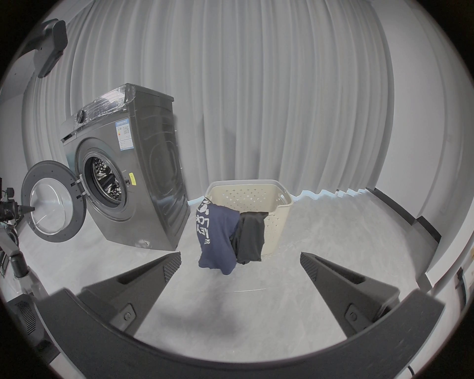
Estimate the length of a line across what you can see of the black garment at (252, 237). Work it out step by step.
True span: about 13.5 cm
Endpoints: (232, 235), (264, 239)
Span in pixels = sqrt((264 - 232)^2 + (239 - 235)^2) = 32 px
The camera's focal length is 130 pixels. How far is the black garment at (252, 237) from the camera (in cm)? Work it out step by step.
Distance from the camera = focal length * true span / span in pixels = 130 * 13.5 / 32 = 54.8 cm
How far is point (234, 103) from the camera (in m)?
0.776
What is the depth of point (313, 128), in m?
0.859
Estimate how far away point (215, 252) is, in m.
0.498
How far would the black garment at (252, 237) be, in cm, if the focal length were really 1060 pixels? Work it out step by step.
Distance from the camera = focal length * true span / span in pixels = 1060 * 13.5 / 32 = 447.2 cm
